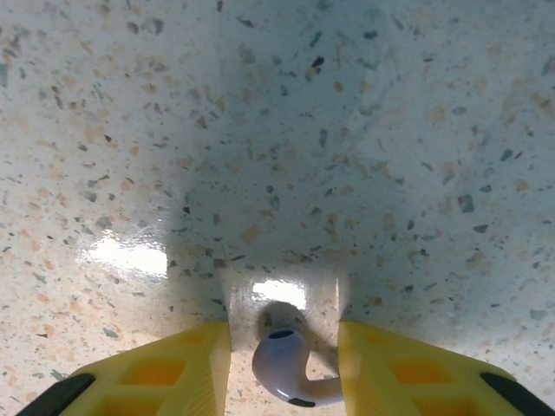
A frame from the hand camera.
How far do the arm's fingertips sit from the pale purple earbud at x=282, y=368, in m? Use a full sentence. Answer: The pale purple earbud at x=282, y=368 lies roughly 0.010m from the fingertips.
